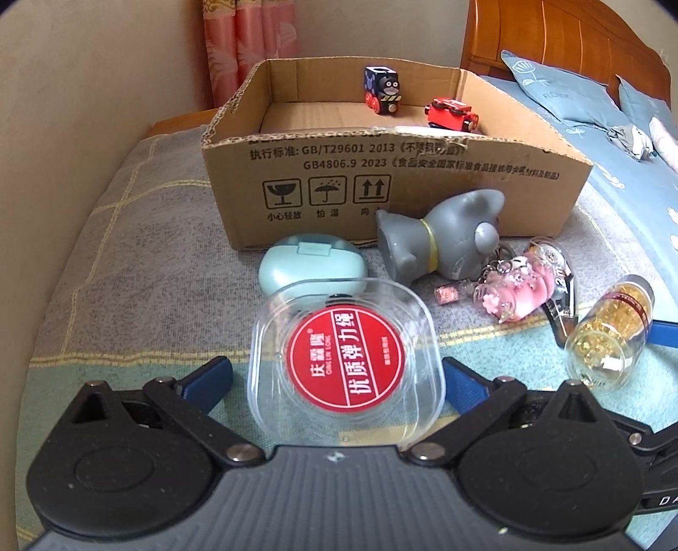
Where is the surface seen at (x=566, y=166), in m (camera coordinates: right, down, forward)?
(0.151, -0.077, 0.154)

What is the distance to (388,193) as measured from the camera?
169 mm

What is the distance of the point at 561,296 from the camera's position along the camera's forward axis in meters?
0.167

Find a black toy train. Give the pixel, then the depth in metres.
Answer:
(384, 88), 0.285 metres

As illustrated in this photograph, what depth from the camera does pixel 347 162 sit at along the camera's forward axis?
151mm

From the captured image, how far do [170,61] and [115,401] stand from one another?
1.854ft

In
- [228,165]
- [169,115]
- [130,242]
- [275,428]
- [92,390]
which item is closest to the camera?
[92,390]

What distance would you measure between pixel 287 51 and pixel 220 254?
0.904m

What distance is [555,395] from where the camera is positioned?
7.4cm

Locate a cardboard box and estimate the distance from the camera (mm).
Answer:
(424, 177), 161 mm

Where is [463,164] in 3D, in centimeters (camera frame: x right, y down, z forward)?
(7.0, -6.6, 15.5)

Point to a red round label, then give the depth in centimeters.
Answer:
[345, 365], 11.1 centimeters

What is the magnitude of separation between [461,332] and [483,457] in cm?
11.8

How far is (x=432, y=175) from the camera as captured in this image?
160mm

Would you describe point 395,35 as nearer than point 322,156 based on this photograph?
No

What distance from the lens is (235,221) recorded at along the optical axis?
6.80 inches

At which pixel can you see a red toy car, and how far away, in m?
(451, 112), 0.265 m

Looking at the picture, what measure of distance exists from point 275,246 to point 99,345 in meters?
0.128

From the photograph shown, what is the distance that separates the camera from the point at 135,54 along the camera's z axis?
0.273 meters

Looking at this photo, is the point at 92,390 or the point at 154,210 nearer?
the point at 92,390

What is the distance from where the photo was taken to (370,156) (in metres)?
0.148

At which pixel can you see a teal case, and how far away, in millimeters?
[312, 264], 164 millimeters

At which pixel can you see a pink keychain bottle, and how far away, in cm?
(517,288), 15.2 cm
